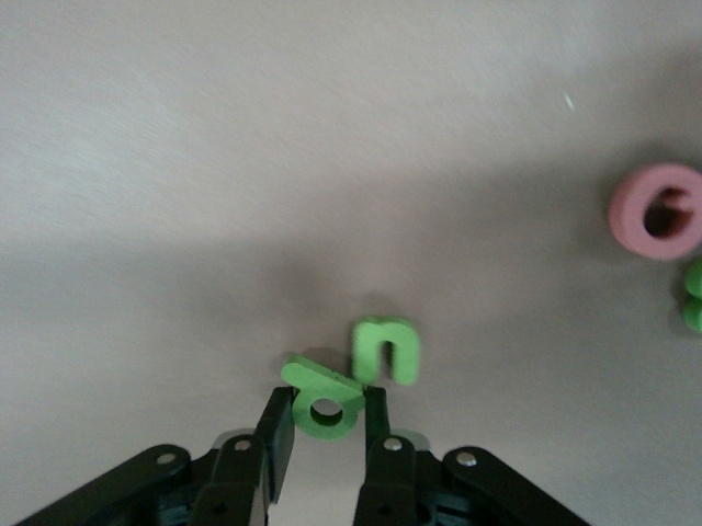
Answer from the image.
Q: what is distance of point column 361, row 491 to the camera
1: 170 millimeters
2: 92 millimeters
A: 2
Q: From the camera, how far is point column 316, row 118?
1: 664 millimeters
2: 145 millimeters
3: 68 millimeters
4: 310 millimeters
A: 2
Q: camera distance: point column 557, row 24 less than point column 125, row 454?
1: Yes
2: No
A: 1
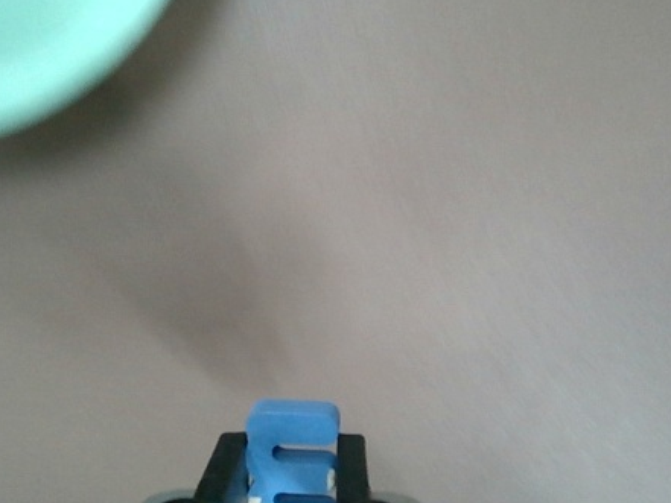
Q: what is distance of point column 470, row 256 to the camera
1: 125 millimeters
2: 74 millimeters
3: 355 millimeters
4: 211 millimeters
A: 4
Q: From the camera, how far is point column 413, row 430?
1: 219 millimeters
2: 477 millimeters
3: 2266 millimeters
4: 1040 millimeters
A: 1
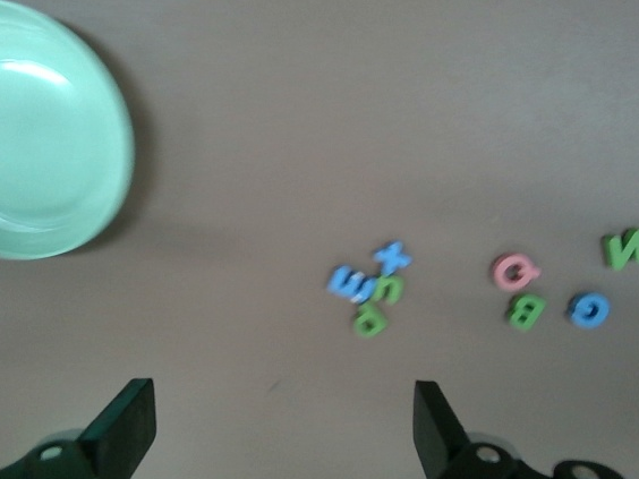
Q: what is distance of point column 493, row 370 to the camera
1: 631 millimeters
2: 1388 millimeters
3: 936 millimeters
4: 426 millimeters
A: 4
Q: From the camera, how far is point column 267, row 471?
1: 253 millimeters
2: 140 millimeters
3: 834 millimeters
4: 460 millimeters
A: 4
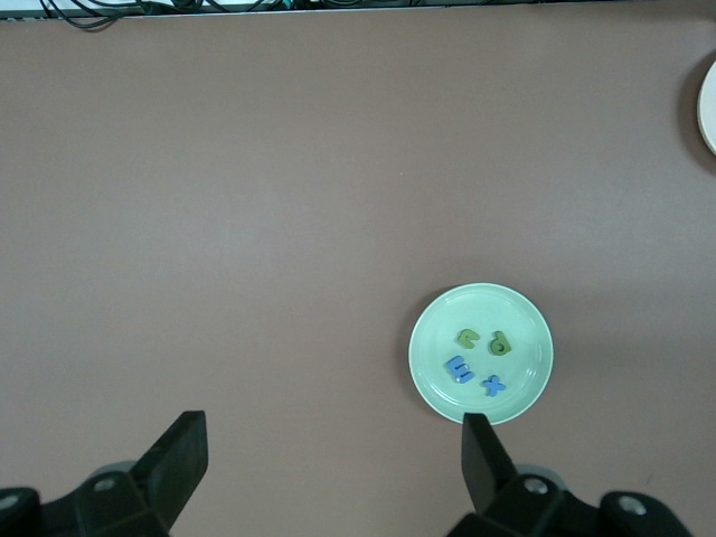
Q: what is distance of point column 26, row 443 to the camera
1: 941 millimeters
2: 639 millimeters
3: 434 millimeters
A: 2
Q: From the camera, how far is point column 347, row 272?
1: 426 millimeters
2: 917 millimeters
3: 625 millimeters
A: 3
